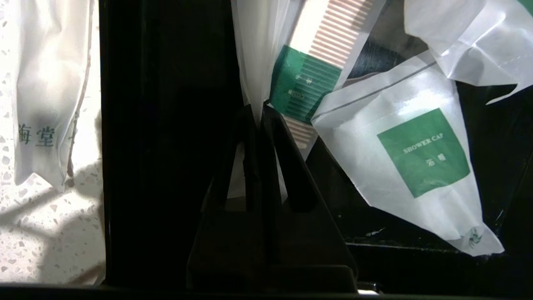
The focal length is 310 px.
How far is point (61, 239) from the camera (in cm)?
18.0
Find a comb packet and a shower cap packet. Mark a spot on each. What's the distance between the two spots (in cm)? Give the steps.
Comb packet: at (331, 36), depth ≈ 13.5 cm
Shower cap packet: at (417, 156), depth ≈ 12.1 cm
Offset in the image plane ≈ 5.9 cm
Depth offset = 13.5 - 12.1 = 1.4 cm
Distance = sqrt(offset in the image plane^2 + depth offset^2) = sqrt(5.9^2 + 1.4^2) = 6.1 cm
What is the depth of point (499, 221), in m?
0.17
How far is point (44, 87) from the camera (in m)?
0.14
